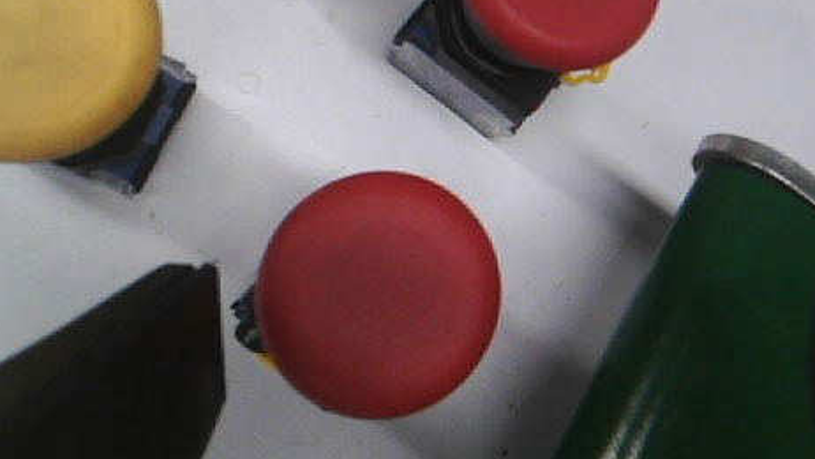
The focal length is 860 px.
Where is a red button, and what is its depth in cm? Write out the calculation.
Location: (378, 292)
Edge pixels: (256, 295), (500, 295)
Apparent span = 500 - 256 = 244 px
Real span ≈ 3.8 cm
Depth = focal length * real span / apparent span = 860 * 3.8 / 244 = 13.4 cm
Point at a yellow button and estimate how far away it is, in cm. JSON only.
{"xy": [57, 9], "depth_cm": 12.7}
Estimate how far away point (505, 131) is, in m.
0.211
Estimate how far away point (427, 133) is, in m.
0.219
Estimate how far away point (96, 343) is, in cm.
7.8
